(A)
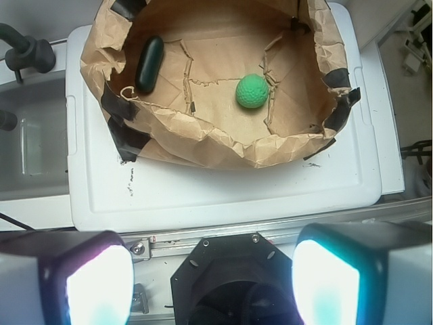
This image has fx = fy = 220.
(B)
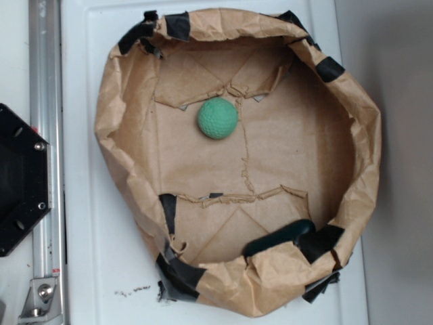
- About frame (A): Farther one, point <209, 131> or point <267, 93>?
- point <267, 93>
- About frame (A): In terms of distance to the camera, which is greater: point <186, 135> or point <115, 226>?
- point <115, 226>
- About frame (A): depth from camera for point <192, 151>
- 217 millimeters
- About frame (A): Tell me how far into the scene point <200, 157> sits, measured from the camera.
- 222 millimeters
